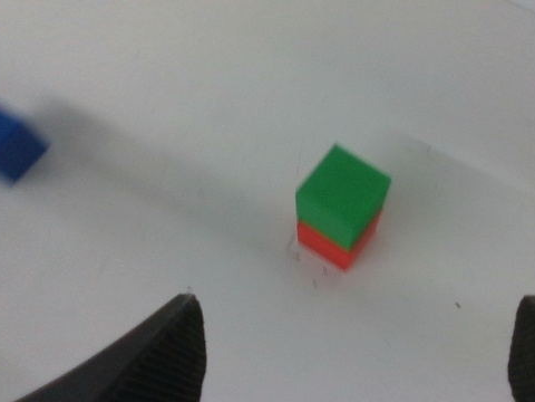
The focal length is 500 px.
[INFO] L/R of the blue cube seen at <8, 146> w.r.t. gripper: left
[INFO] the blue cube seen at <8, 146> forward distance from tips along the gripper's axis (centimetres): 31.2
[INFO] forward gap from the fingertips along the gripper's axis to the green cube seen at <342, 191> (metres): 0.226
